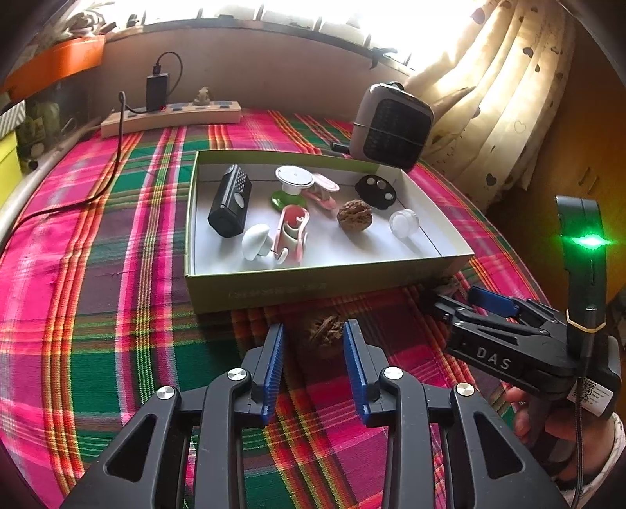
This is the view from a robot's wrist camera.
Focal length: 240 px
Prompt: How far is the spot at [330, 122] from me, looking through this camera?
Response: 19.4 in.

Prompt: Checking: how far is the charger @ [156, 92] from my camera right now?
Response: 10.0 in.

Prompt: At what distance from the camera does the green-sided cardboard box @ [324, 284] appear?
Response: 5.6 in.

